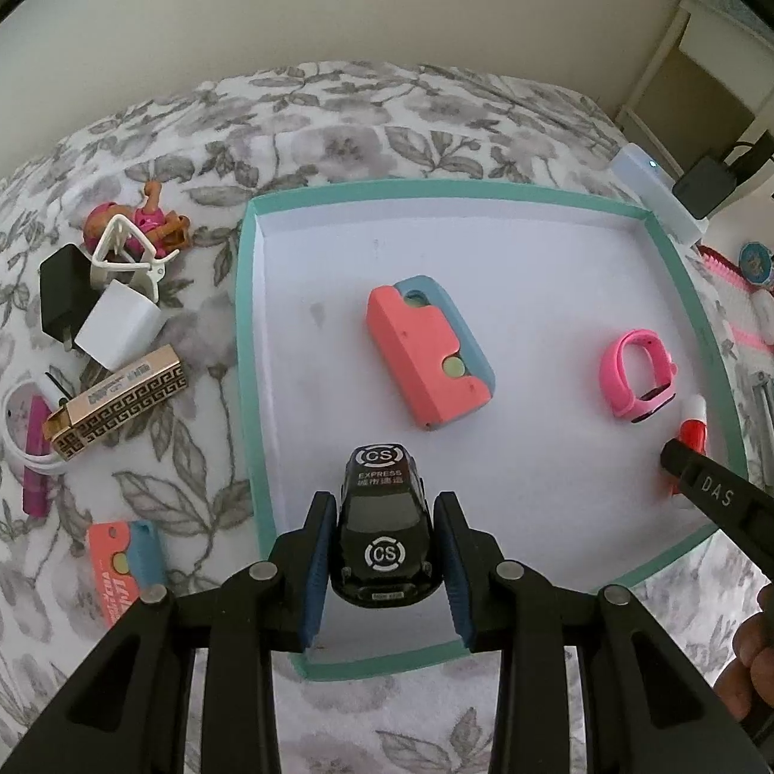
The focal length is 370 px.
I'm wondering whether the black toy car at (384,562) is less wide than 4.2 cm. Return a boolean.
true
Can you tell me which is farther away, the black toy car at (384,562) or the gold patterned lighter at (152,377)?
gold patterned lighter
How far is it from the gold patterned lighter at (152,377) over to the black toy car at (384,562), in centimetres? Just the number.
13.0
